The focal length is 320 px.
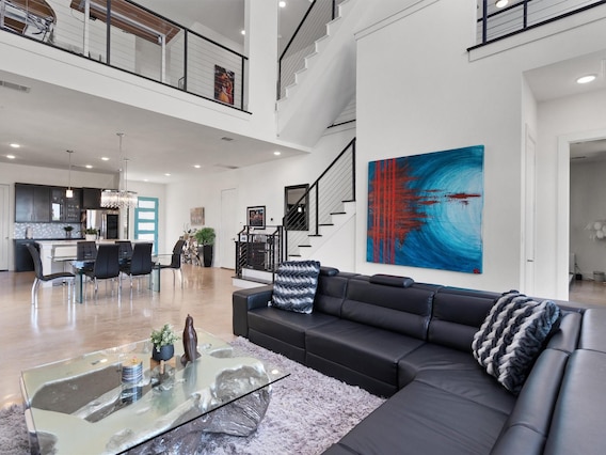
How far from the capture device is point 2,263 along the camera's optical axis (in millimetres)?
8114

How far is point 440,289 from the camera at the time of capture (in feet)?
9.05

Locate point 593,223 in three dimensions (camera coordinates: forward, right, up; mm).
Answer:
(7125, 6248, 79)

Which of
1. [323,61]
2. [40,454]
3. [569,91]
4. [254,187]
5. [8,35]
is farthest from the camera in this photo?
[254,187]

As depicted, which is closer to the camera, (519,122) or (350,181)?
(519,122)

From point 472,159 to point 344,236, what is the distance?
211cm

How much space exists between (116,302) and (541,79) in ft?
21.7

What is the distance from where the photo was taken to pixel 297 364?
2838 millimetres

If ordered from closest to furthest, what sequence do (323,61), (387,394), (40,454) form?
(40,454) → (387,394) → (323,61)

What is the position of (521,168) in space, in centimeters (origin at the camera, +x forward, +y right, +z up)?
(358, 238, 65)

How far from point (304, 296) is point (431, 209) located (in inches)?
80.2

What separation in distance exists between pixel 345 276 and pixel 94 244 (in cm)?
489

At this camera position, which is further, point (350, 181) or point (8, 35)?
point (350, 181)

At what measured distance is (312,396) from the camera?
7.70 ft

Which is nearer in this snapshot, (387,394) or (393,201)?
(387,394)

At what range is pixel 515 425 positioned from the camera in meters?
0.99

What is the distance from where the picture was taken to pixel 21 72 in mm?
3330

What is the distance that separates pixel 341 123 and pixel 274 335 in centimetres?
490

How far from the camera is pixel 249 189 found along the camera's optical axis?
348 inches

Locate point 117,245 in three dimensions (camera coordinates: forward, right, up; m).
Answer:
(5.34, -3.18, -0.30)

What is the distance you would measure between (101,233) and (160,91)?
22.1 ft

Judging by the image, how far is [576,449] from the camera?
0.76 metres

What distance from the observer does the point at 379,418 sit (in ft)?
5.07
